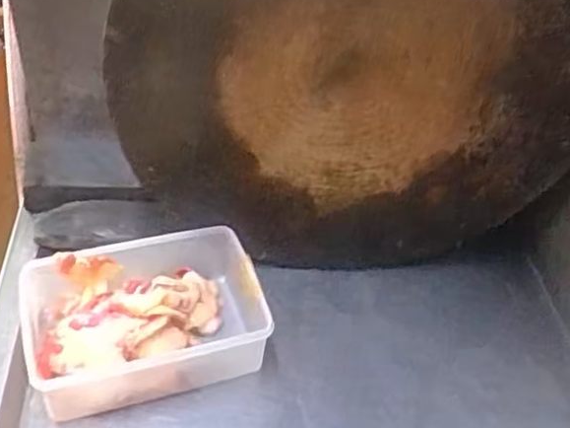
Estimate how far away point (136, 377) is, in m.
0.556
